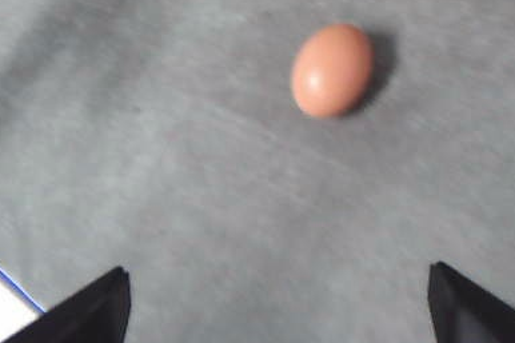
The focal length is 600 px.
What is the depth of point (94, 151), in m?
0.454
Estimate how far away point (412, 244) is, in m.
0.319
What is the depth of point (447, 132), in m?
0.333
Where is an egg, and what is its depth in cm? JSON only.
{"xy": [331, 68], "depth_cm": 34.4}
